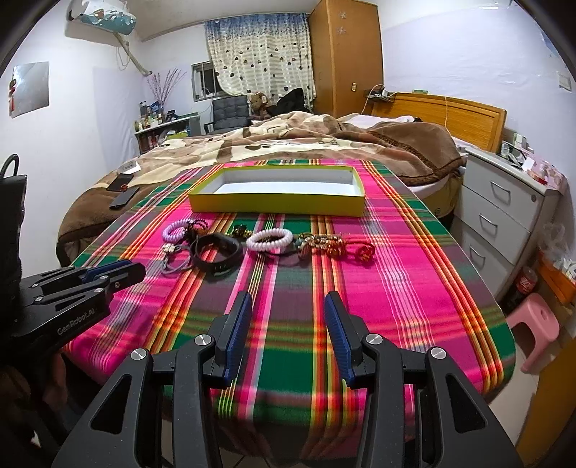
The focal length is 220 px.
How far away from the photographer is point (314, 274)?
0.222 metres

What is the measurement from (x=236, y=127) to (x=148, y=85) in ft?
4.788

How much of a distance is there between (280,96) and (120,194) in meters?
2.465

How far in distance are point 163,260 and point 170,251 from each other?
18 mm

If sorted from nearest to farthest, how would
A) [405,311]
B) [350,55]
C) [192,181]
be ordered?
[405,311]
[192,181]
[350,55]

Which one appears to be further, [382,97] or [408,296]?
[382,97]

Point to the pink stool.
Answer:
(536, 328)

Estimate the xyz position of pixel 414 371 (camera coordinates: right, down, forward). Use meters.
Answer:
(0.047, 0.048, 0.061)

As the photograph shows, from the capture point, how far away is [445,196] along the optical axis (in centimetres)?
74.2

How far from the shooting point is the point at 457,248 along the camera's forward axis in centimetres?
23.7

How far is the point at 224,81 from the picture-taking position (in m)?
2.114

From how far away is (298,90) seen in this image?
229.4 cm

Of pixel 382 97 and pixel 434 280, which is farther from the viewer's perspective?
pixel 382 97

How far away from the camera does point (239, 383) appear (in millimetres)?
130

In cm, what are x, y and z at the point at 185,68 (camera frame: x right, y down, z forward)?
(-129.9, -221.0, 196.8)

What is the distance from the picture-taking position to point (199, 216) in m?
0.341

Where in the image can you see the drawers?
(504, 216)

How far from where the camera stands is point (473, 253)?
2.255 feet

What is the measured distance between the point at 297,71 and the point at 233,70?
0.806 m
